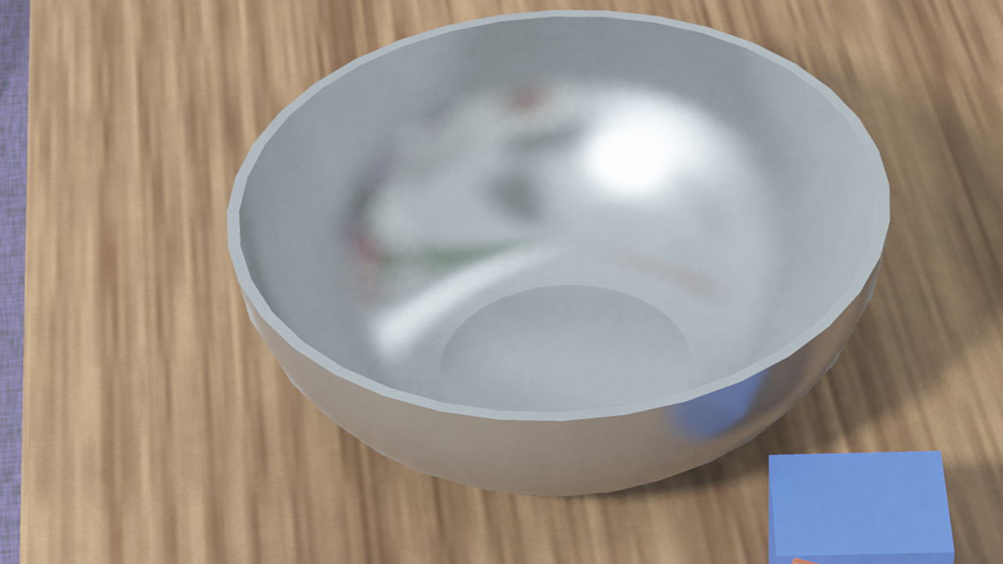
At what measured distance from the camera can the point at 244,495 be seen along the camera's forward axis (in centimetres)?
75.6

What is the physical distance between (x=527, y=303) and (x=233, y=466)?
9.3cm

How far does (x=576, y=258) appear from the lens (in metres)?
0.813

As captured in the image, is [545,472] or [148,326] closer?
[545,472]

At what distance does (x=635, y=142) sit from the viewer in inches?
32.14

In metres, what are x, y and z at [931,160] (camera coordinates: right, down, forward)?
(0.120, -0.034, 0.847)

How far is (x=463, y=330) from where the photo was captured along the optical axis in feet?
2.607

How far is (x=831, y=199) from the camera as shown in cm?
77.7

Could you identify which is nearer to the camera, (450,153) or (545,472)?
(545,472)

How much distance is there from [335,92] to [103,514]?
12.7cm

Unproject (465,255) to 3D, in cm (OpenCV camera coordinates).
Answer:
(-1.0, -0.7, 81.2)

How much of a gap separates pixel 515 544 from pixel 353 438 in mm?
58

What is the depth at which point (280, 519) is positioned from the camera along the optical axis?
74.9 cm

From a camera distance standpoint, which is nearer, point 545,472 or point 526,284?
point 545,472

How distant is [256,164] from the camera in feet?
2.512

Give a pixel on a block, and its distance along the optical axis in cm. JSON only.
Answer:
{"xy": [859, 508], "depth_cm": 69.4}

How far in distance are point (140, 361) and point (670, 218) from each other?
0.478 ft

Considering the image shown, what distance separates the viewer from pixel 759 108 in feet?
2.613
